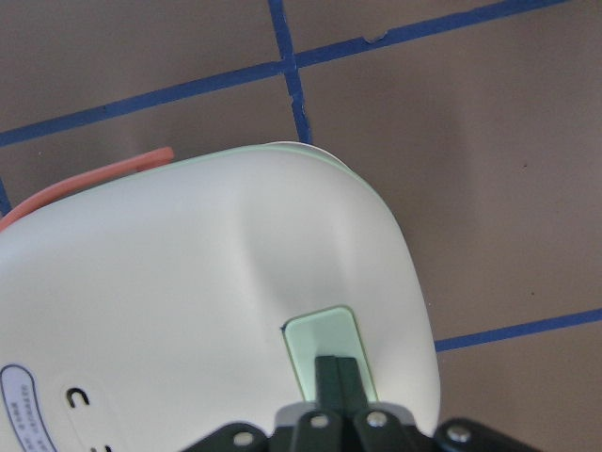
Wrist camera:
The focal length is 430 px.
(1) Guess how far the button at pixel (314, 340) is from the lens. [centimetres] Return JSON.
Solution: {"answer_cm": 15.2}
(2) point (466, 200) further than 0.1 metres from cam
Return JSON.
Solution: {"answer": true}
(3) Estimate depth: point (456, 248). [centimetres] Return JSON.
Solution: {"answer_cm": 33.2}
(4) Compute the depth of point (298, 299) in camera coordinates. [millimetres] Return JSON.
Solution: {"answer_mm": 151}
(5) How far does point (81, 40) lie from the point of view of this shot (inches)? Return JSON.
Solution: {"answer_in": 12.0}
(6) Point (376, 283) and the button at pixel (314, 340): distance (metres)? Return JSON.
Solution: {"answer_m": 0.030}
